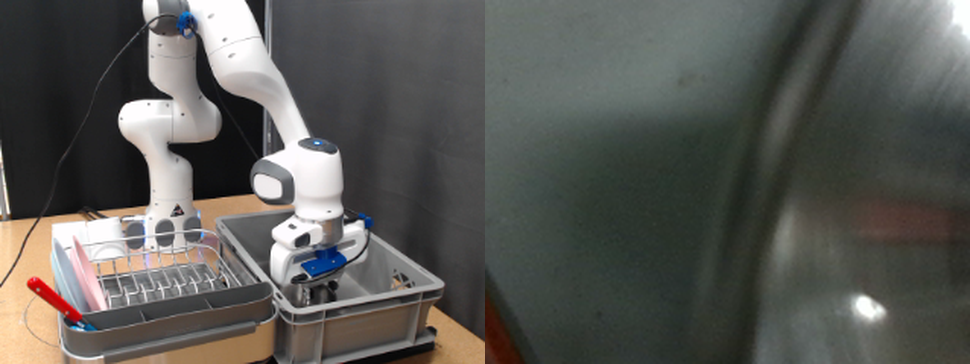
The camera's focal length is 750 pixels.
I'd like the distance from the camera to the small shiny steel bowl at pixel 933,174. [millimeters] Answer: 97 millimeters
Tell me how far into the scene point 498,120 sits, measured from the camera. [millimeters] Answer: 99 millimeters
Depth of point 597,90 from the viewer? [millimeters] Answer: 98 millimeters
What's the camera's distance to point 599,154? [millimeters] Answer: 99 millimeters
If I'm looking through this camera, how far away is point 627,340? [millimeters] Answer: 103 millimeters
I want to know how far the small shiny steel bowl at pixel 933,174 is from point 627,340. [millimeters] Answer: 46 millimeters
What depth would a depth sensor at the camera report for point 565,147? [millimeters] Answer: 99 millimeters
Report the depth value at point 572,357. [millimeters] Answer: 104 millimeters
